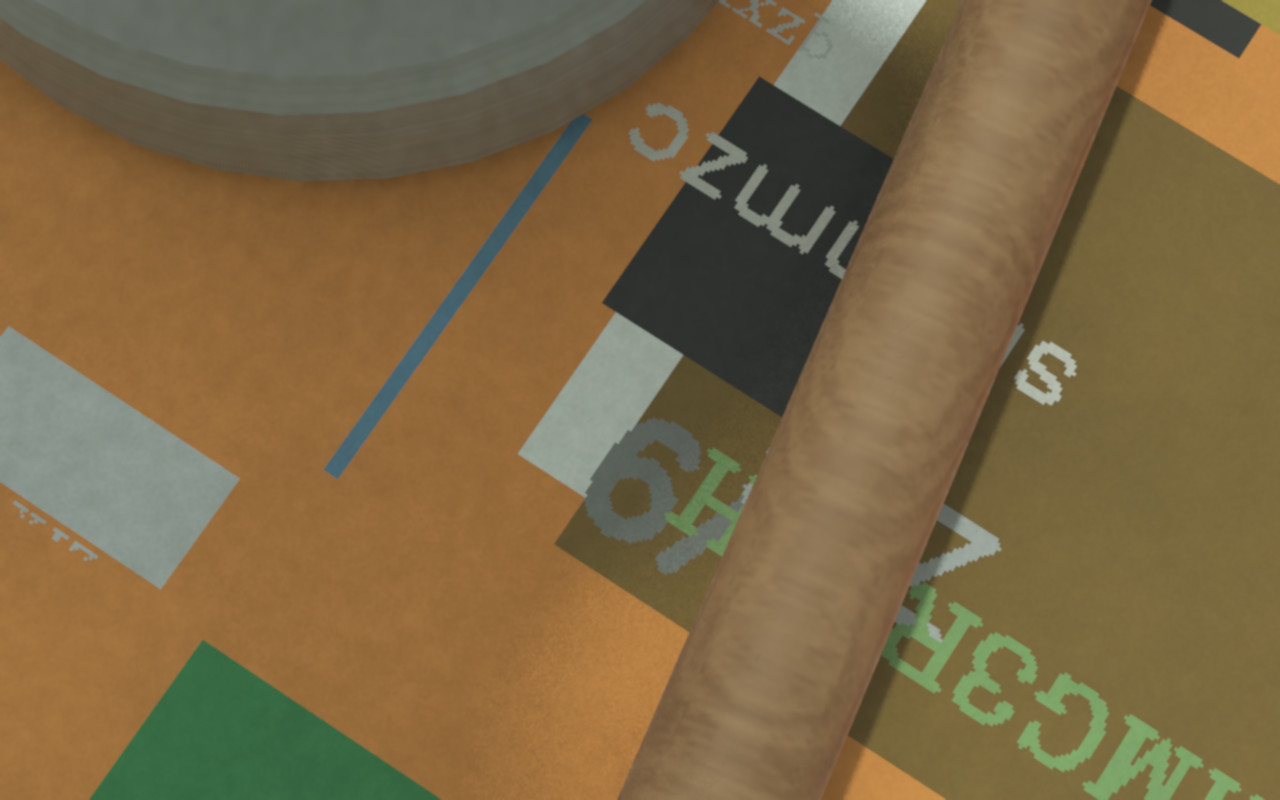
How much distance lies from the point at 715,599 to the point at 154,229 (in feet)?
0.333

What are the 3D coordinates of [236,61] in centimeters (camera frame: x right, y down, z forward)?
(-5.4, -4.6, 39.9)

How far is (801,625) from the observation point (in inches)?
15.31

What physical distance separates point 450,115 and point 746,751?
97mm

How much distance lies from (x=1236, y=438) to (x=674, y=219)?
8.7cm

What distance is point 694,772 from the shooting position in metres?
0.384

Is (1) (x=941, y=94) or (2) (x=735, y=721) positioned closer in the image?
(2) (x=735, y=721)

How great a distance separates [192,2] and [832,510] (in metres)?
0.111

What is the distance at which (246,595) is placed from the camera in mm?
416

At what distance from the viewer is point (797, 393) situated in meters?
0.406

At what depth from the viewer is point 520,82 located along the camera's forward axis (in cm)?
40.7

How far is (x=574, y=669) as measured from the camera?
41.3 cm

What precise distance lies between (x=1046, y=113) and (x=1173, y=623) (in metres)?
0.074

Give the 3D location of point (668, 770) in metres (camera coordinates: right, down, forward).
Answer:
(0.004, 0.048, 0.386)

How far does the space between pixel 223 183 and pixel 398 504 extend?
5.5 cm

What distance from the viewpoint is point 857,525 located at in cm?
39.3

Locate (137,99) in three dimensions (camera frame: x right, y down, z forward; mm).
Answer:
(-69, -41, 408)

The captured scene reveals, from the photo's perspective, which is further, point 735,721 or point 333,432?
point 333,432

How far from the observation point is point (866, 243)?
40.9cm

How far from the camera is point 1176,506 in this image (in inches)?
16.50
